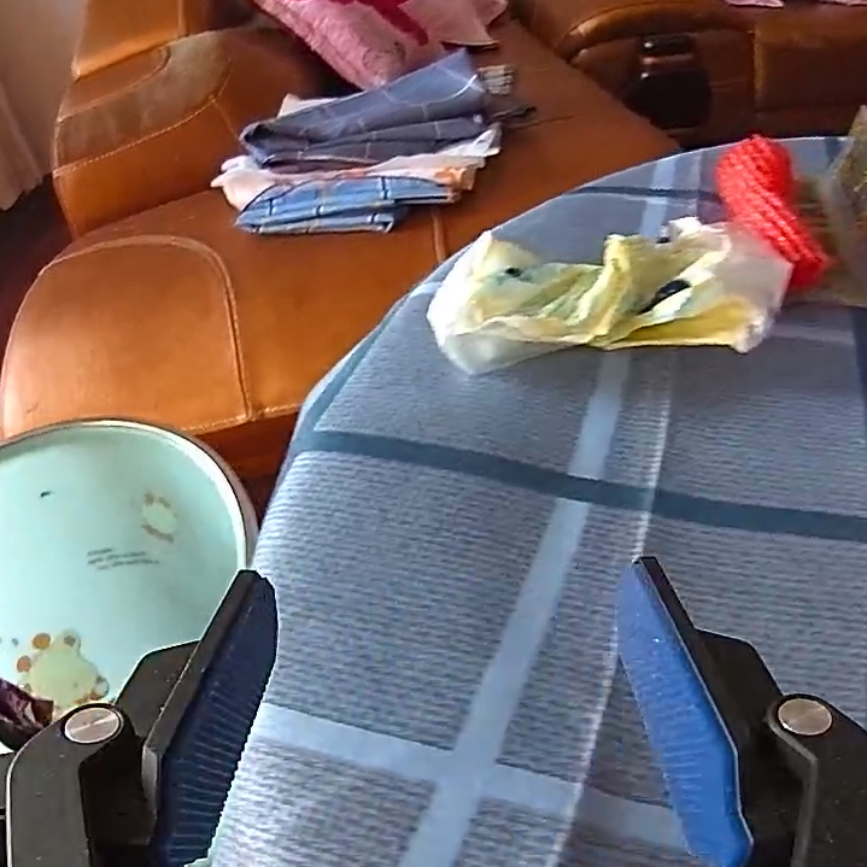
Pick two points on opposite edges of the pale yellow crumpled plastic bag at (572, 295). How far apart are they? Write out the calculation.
Actual size ≈ 13.8 cm
Edge pixels: (433, 307), (789, 277)
Apparent size = √((789 - 433)² + (307 - 277)²) = 357 px
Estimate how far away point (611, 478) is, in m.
0.242
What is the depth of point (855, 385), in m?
0.257
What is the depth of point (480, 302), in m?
0.274
